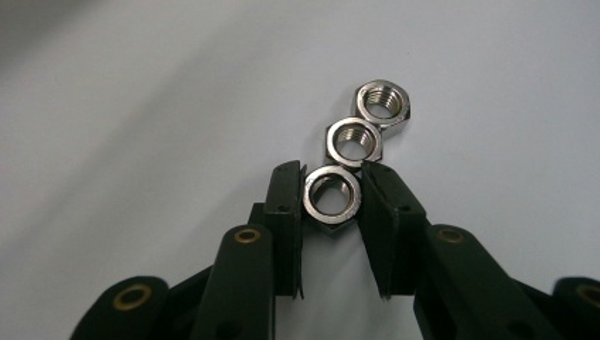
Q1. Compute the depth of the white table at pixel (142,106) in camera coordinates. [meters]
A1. 0.128

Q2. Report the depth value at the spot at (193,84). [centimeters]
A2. 13.3

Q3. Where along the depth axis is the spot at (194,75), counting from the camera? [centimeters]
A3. 13.4

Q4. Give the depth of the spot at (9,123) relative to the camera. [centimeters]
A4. 12.5

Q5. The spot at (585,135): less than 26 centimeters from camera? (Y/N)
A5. Y

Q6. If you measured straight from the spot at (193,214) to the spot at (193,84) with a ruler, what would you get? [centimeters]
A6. 5.8

